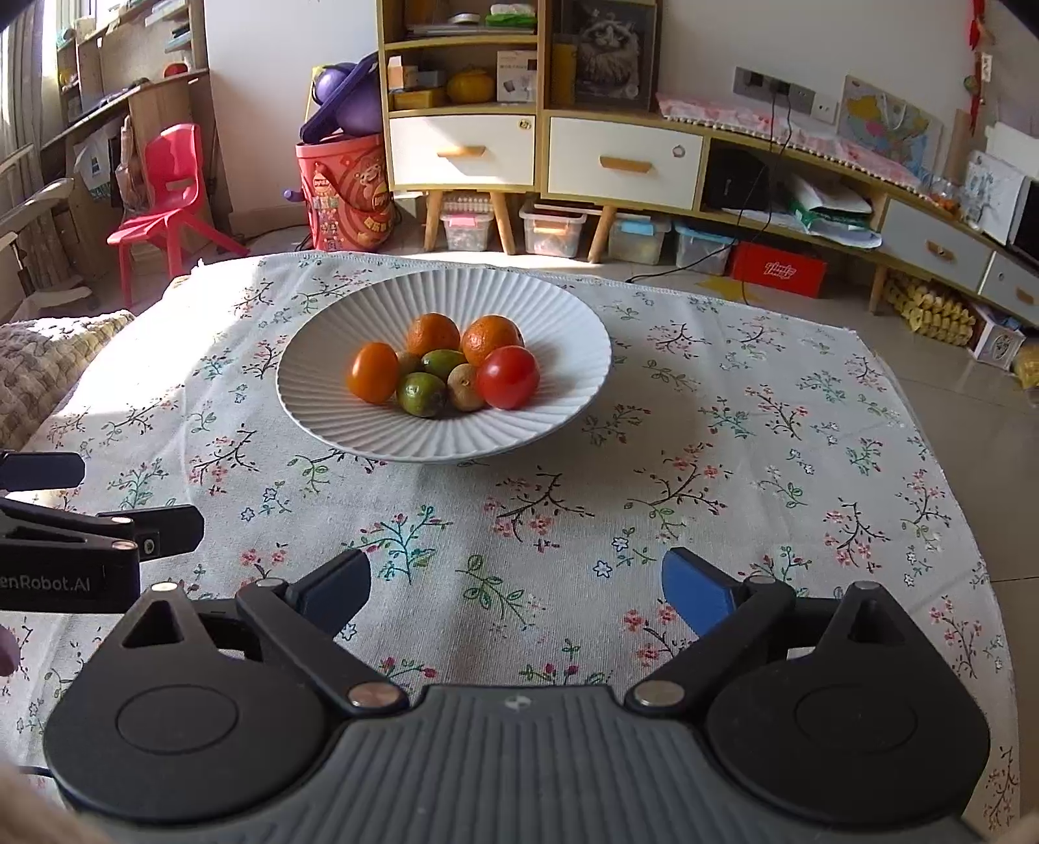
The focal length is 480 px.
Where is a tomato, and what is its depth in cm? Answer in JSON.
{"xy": [508, 377], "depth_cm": 26.5}
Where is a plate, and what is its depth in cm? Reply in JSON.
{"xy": [449, 286], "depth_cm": 36.9}
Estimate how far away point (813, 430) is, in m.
0.314
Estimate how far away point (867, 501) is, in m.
0.264
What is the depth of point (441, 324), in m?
0.321
